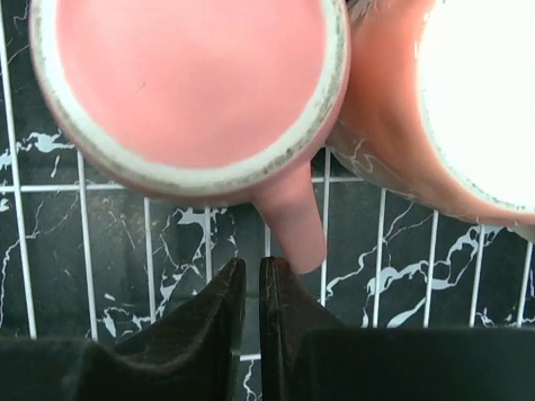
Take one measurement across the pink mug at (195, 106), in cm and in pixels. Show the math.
True size ~ 5.5 cm
Edges: (48, 106), (339, 106)
Apparent size = 339 - 48 = 291 px
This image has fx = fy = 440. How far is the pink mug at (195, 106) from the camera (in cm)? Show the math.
Distance = focal length * true size / apparent size = 440 * 5.5 / 291 = 8.3 cm
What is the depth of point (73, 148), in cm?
22.1
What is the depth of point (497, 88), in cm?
10.3
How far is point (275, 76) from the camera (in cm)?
8.3
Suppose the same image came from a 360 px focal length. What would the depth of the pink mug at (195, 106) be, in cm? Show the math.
Distance = focal length * true size / apparent size = 360 * 5.5 / 291 = 6.8 cm
